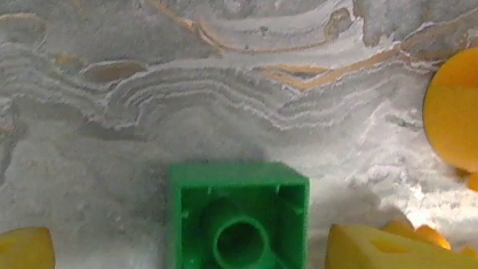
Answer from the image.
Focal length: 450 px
lateral correction for the green lego seen at (238, 215): Right
camera range to the green lego seen at (238, 215): 0.105 m
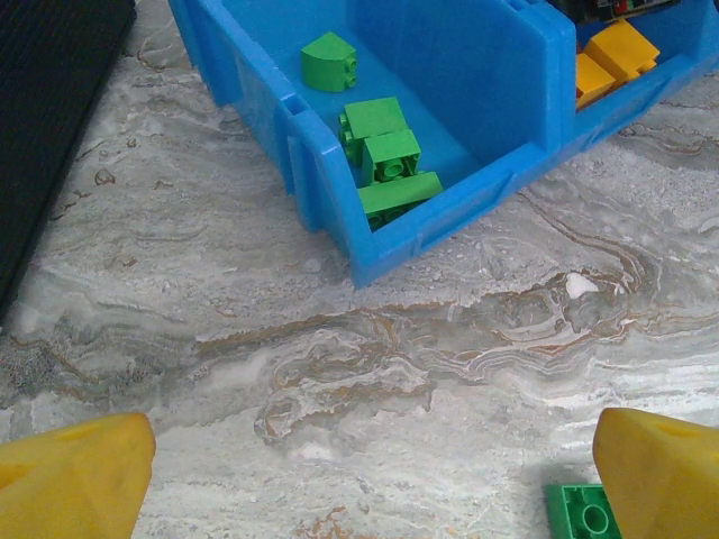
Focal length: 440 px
lateral correction for the green lego seen at (328, 56): Left
camera range to the green brick seen at (390, 156): 0.272 m
